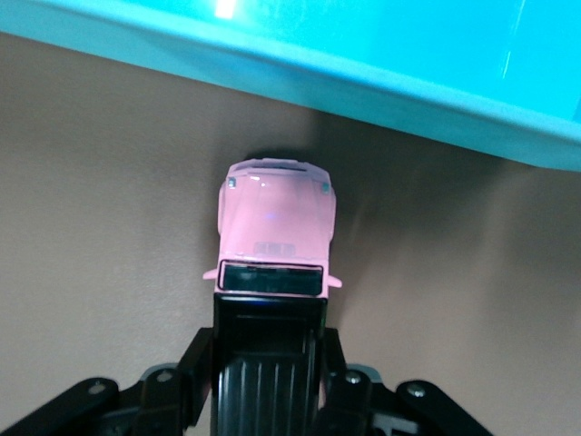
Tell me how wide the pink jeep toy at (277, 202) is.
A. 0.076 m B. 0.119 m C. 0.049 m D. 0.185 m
C
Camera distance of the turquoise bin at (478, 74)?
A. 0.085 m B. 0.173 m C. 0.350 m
B
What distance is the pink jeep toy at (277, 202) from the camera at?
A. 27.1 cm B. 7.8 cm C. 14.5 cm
C
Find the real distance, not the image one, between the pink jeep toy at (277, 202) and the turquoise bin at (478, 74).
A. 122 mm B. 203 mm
A
